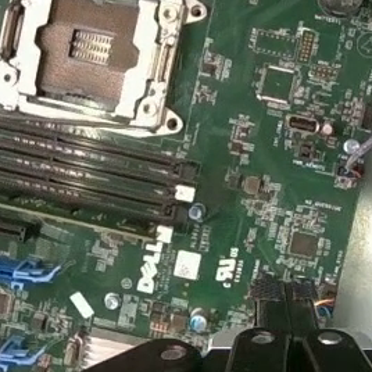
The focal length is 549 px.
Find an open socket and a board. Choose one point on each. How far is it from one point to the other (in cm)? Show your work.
Open socket: pixel (85, 45), depth ≈ 26.7 cm
Board: pixel (272, 58), depth ≈ 26.8 cm
Difference across the image ≈ 9.2 cm
Depth difference = 26.8 - 26.7 = 0.1 cm
Distance = √(difference across the image² + depth difference²) = √(9.2² + 0.1²) = 9.2 cm
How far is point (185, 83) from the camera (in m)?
0.27
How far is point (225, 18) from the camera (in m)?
0.27
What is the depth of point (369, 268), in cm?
28.5
